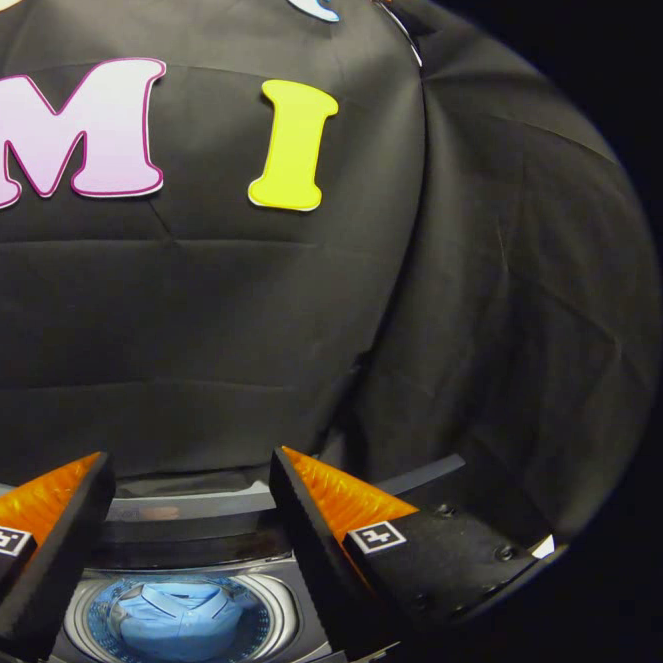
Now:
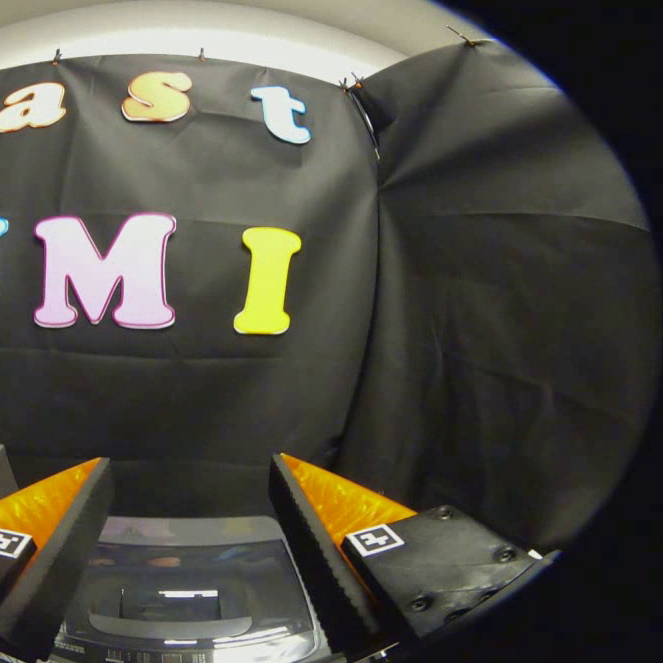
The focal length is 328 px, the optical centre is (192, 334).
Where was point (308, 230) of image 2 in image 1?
[345, 95]
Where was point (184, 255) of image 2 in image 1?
[177, 104]
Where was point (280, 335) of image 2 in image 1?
[308, 214]
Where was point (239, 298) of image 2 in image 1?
[256, 159]
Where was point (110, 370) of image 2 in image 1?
[70, 263]
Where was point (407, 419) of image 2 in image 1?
[458, 344]
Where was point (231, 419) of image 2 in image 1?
[238, 327]
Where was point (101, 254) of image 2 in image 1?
[55, 109]
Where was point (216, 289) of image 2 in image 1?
[224, 145]
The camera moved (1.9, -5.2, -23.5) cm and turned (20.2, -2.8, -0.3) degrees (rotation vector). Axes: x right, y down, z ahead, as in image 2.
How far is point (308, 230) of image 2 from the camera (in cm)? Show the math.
Same point in image 1: (345, 95)
Lens distortion: too large to triangulate
Depth by eye ≈ 80.4 cm
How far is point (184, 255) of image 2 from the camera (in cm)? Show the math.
Same point in image 1: (177, 104)
Lens distortion: too large to triangulate
Depth by eye ≈ 77.6 cm
